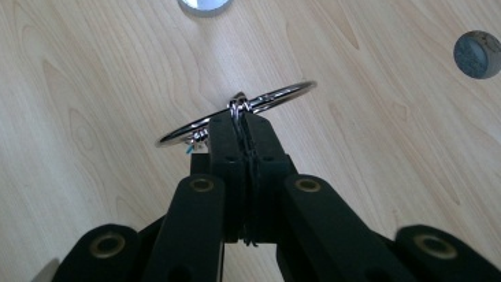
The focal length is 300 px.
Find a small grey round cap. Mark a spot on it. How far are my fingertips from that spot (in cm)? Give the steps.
Where the fingertips would meet: pixel (233, 134), depth ≈ 11.2 cm
Small grey round cap: pixel (478, 54), depth ≈ 29.6 cm
Ahead = object depth - fingertip depth = 29.6 - 11.2 = 18.4 cm
Right of the fingertips ≈ 26.0 cm
Down from the fingertips ≈ -7.0 cm
Total distance = sqrt(ahead^2 + right^2 + down^2) = sqrt(18.4^2 + 26.0^2 + (-7.0)^2) = 32.6 cm
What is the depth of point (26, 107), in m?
0.28
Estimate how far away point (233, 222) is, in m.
0.08
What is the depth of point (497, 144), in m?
0.29
